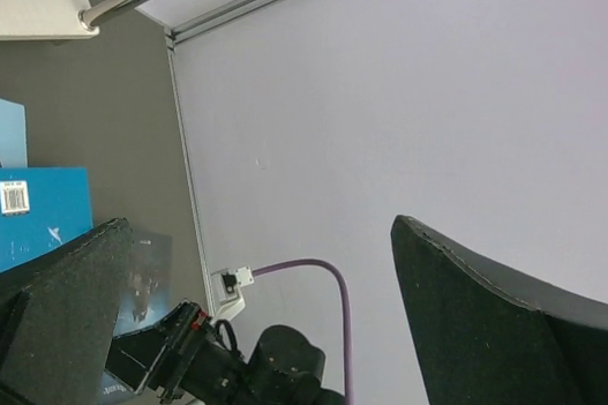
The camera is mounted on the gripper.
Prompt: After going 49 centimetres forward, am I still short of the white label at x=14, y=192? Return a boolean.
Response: false

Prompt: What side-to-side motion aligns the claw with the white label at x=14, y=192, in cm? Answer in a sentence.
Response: To line the gripper up with the white label at x=14, y=192, it needs to move 26.1 centimetres left.

